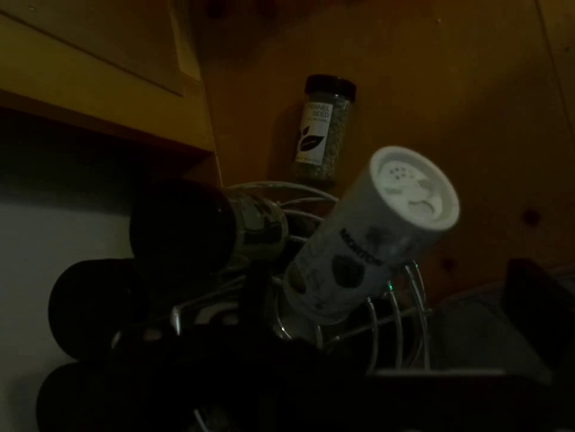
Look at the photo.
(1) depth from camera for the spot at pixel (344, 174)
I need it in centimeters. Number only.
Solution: 40.1
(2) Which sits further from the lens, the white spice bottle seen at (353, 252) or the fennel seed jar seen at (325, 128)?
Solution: fennel seed jar
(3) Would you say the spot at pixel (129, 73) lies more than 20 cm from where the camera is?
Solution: yes
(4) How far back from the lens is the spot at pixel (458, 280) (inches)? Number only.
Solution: 14.5
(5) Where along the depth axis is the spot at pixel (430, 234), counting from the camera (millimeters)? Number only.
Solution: 161
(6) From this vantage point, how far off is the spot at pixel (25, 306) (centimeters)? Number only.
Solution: 33.7
